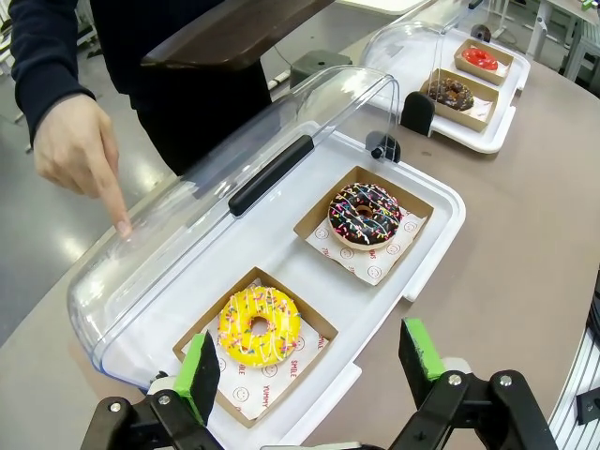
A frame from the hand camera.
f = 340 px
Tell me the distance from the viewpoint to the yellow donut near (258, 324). About 38.8 cm.
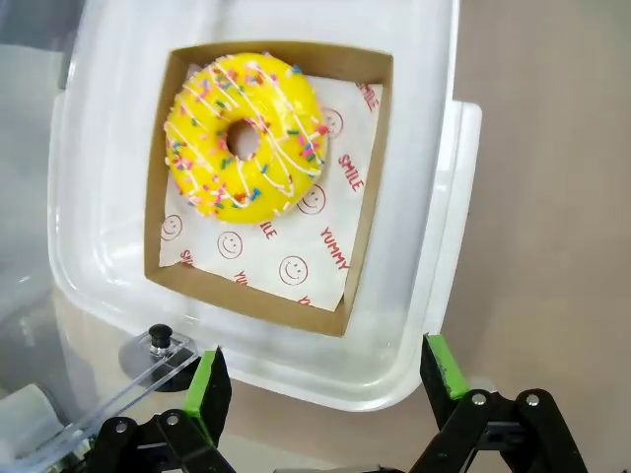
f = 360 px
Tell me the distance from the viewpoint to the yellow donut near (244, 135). About 19.6 cm.
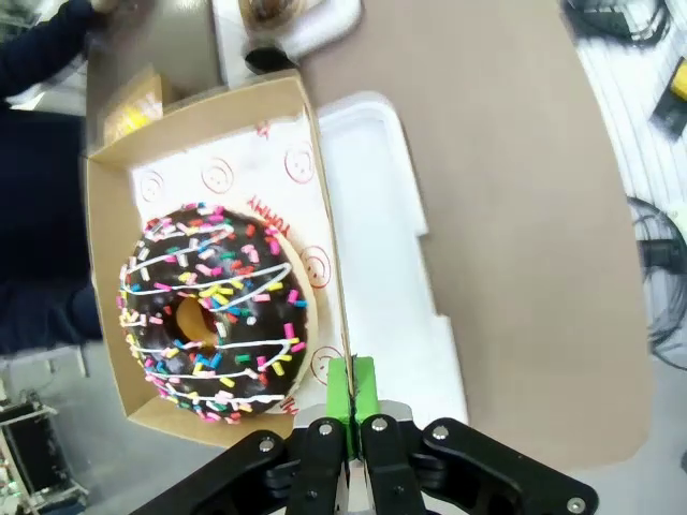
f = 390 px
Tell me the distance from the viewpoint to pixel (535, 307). About 42.3 cm.
